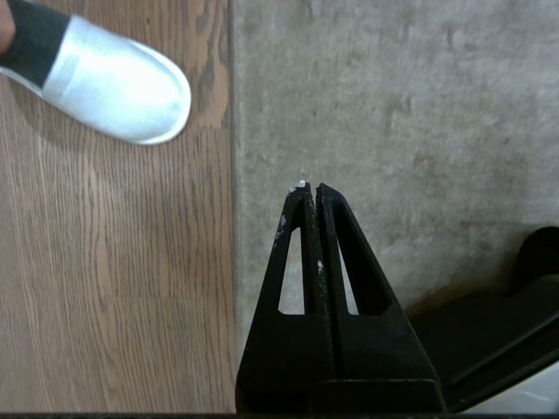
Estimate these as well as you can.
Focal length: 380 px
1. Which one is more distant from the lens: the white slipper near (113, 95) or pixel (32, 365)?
Pixel (32, 365).
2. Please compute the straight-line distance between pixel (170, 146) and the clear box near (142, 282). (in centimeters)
No clear box in this image.
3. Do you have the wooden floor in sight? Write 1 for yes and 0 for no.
1
